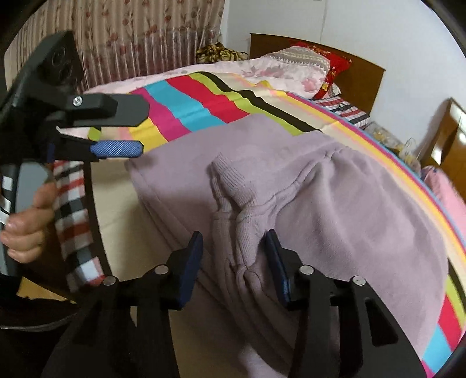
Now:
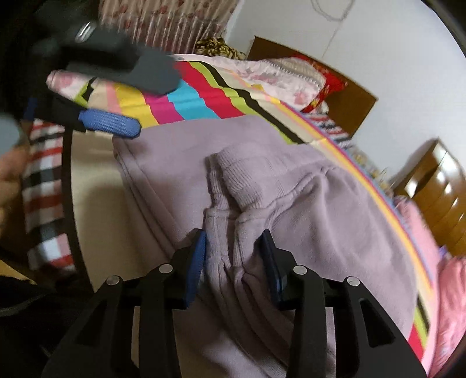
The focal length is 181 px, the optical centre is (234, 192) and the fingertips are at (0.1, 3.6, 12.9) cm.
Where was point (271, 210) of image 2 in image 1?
[272, 205]
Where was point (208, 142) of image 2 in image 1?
[212, 149]
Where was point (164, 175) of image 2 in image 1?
[171, 188]
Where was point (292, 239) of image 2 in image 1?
[295, 233]
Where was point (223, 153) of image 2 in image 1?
[217, 160]
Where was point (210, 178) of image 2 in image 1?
[212, 184]
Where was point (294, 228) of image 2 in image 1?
[297, 221]
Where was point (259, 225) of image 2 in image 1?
[257, 222]
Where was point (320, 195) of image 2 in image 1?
[323, 182]
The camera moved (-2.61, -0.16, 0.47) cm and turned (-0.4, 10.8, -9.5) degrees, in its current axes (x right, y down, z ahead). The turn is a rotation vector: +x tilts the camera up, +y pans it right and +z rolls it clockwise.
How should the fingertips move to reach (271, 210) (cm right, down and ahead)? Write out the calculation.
In image 1: (272, 205)
Lens distortion: small
With the camera's turn undone = (272, 205) rotated by (0.4, -10.8, 9.5) degrees = (235, 207)
Parallax in x = 235 − 271 = -36 px
Pixels from centre = 235 − 234 = 1 px
Depth = (focal length × move right − pixels from centre × move ahead) / parallax = (181 × (-2.61) − 1 × 0.47) / (-36) = (-472.41 − 0.47) / (-36) = -472.88 / (-36) = 13.1 cm
Right of the camera = (x − centre x) × depth / focal length = (271 − 234) × 13.1 / 181 = 2.7 cm
Down from the camera = (y − centre y) × depth / focal length = (210 − 192) × 13.1 / 181 = 1.3 cm
From the fingertips = (right, down, depth) − fingertips = (2.7, 1.3, 13.1) − (0.1, 3.6, 12.9) = (2.6, -2.3, 0.2) cm
Between the fingers? no
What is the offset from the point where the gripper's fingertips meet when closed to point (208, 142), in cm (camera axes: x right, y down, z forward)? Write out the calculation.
In image 1: (212, 149)
Lens distortion: small
With the camera's turn undone = (212, 149) rotated by (0.4, -10.8, 9.5) degrees = (184, 140)
Parallax in x = 184 − 208 = -24 px
Pixels from centre = 184 − 234 = -50 px
Depth = (focal length × move right − pixels from centre × move ahead) / parallax = (181 × (-2.61) − (-50) × 0.47) / (-24) = (-472.41 − (-23.5)) / (-24) = -448.91 / (-24) = 18.7 cm
Right of the camera = (x − centre x) × depth / focal length = (208 − 234) × 18.7 / 181 = -2.7 cm
Down from the camera = (y − centre y) × depth / focal length = (142 − 192) × 18.7 / 181 = -5.2 cm
From the fingertips = (right, down, depth) − fingertips = (-2.7, -5.2, 18.7) − (0.1, 3.6, 12.9) = (-2.8, -8.8, 5.8) cm
Between the fingers? no
